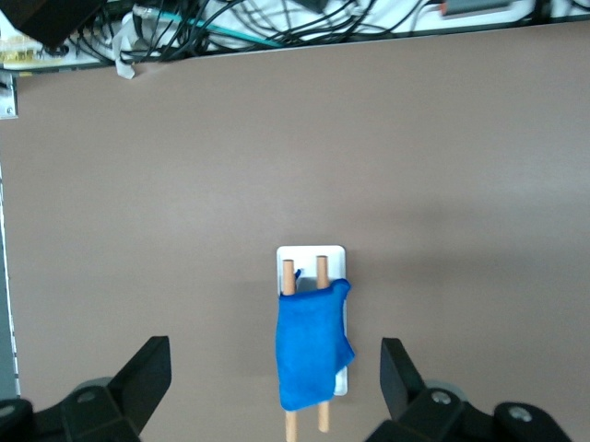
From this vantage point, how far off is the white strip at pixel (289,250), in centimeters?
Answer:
56.6 centimeters
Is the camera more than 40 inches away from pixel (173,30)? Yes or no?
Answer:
No
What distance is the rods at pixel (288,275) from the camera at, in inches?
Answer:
17.2 inches
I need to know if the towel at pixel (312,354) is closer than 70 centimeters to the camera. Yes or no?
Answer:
Yes
